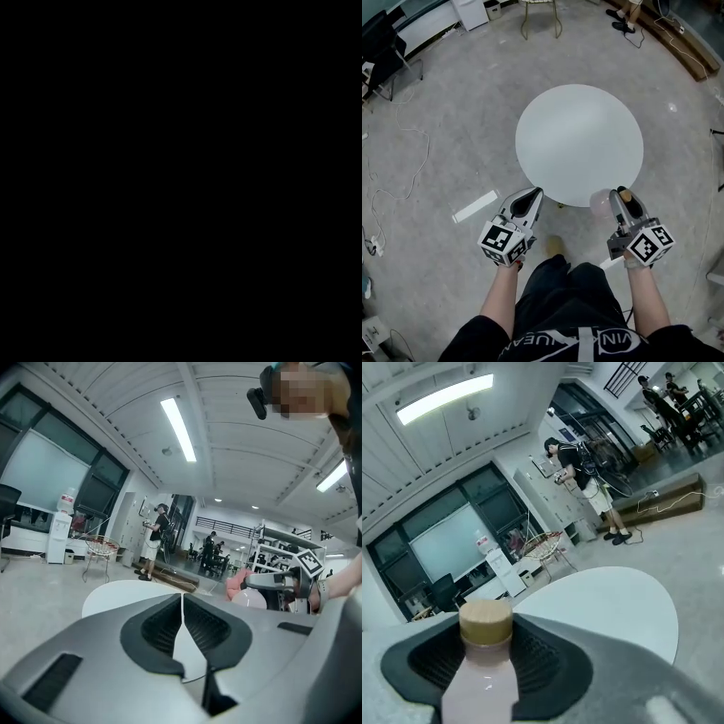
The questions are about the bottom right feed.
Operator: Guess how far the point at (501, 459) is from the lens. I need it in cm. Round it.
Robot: 271cm.
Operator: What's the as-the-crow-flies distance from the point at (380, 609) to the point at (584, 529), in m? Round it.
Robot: 4.23m.
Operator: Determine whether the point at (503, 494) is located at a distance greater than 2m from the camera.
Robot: Yes.
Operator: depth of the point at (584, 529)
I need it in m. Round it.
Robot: 2.66m.
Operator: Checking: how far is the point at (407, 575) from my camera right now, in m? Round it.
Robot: 2.04m.
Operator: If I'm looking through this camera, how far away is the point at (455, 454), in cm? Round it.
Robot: 219cm.
